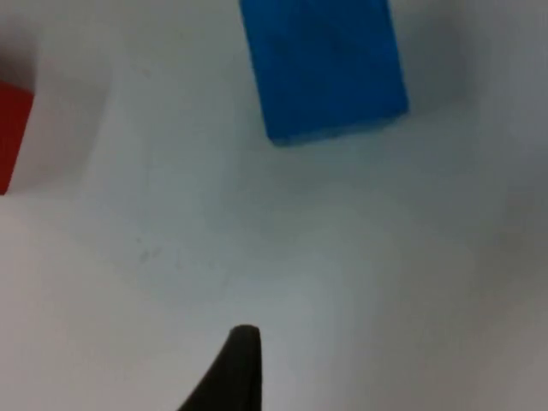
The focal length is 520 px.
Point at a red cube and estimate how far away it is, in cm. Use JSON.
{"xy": [15, 100], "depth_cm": 22.3}
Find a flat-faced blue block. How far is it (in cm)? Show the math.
Pixel: (326, 62)
Opposite edges: (255, 74), (396, 46)
Size in pixels = sqrt((396 - 255)^2 + (74 - 46)^2) = 144 px
True size: about 4.9 cm
Depth = focal length * true size / size in pixels = 520 * 4.9 / 144 = 17.7 cm
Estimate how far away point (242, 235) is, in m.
0.233
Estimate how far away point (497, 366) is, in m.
0.229
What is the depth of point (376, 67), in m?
0.180
